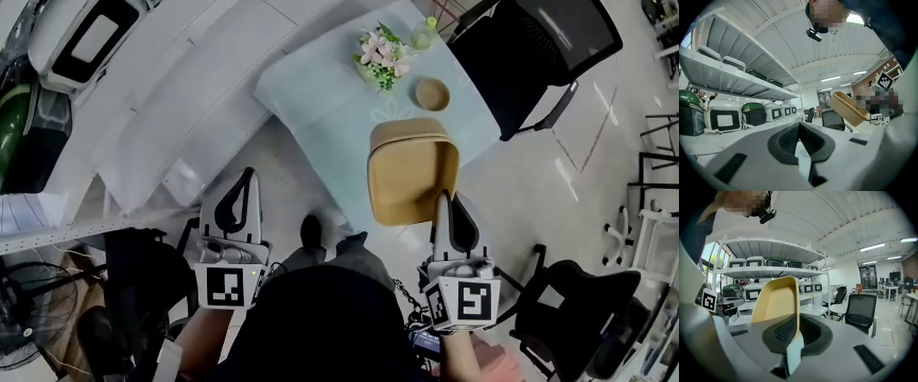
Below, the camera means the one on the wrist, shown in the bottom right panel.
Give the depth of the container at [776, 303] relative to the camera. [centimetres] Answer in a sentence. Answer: The camera sees the container at [776, 303] at a depth of 15.1 cm.
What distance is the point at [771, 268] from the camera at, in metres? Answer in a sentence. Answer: Relative to the camera, the point at [771, 268] sits at a depth of 0.610 m.
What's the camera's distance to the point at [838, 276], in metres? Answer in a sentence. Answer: The point at [838, 276] has a depth from the camera of 3.888 m.
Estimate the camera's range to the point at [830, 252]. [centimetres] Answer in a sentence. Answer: The camera is separated from the point at [830, 252] by 232.6 cm.
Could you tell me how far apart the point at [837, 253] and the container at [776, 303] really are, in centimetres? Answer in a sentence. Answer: The vector from the point at [837, 253] to the container at [776, 303] has a length of 383.2 cm.
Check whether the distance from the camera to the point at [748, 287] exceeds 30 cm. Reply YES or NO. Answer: YES
